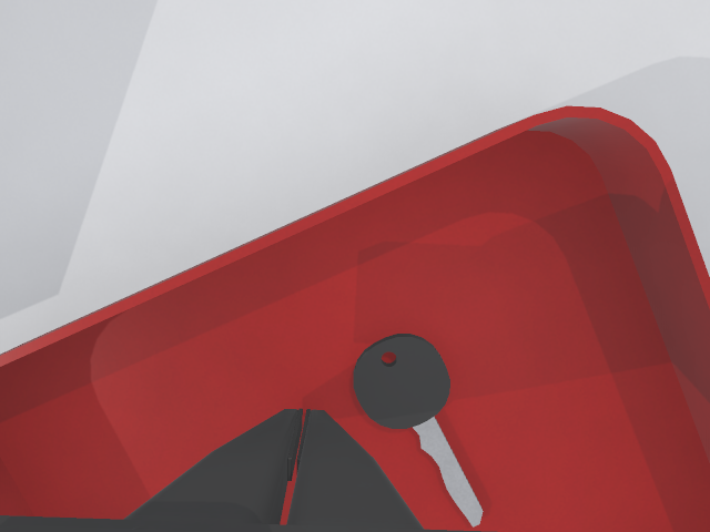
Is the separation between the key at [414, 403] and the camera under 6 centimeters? no
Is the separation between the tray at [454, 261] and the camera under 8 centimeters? no
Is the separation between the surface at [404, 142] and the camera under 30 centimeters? yes
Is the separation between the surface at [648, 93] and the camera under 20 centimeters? yes
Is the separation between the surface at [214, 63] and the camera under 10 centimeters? no
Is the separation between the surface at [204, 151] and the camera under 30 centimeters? yes
